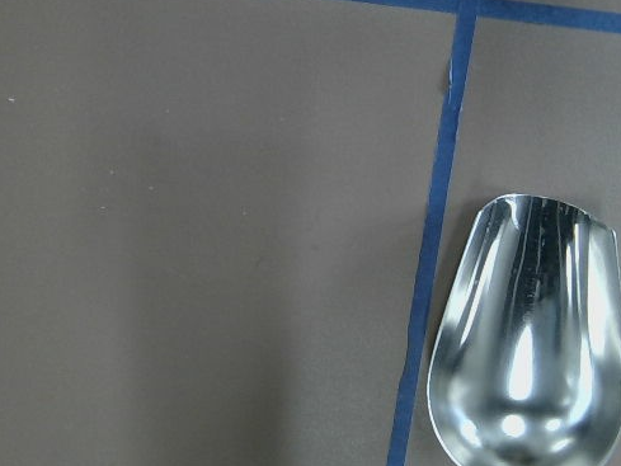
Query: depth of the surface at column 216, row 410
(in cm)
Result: 33.8 cm
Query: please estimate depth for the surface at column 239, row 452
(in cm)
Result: 33.9 cm
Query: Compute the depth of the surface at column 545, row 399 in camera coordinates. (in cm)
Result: 29.9 cm
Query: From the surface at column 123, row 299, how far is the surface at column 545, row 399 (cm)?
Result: 23.5 cm
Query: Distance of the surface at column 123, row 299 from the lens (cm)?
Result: 33.5 cm
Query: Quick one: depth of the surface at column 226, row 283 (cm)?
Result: 33.0 cm
